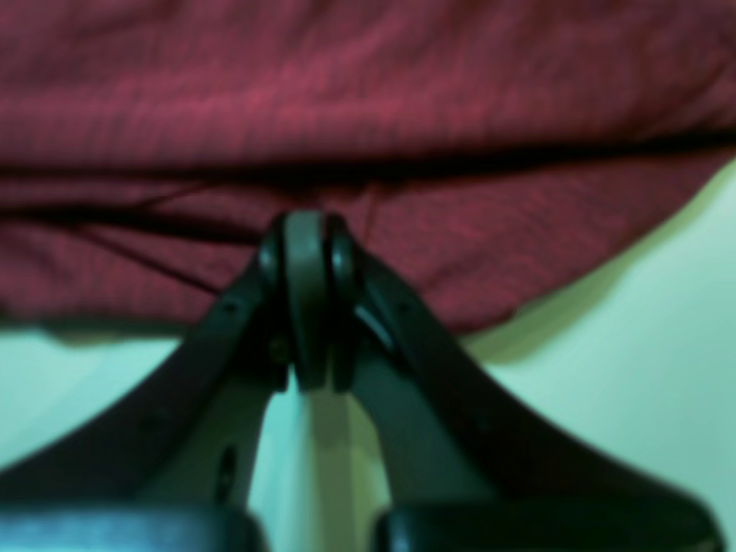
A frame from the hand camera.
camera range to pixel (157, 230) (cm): 12.3
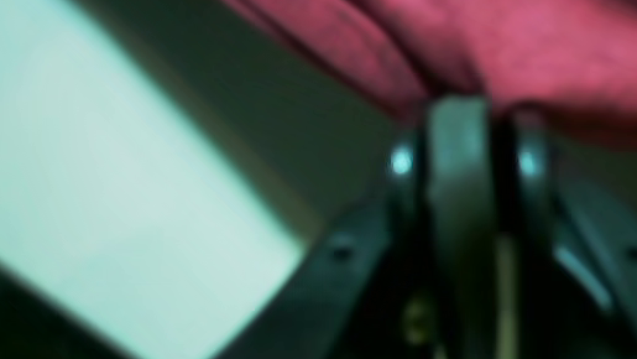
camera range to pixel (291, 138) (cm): 21.5
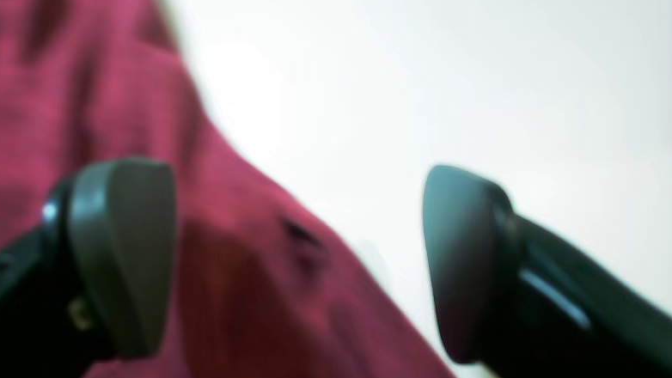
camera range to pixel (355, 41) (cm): 16.3
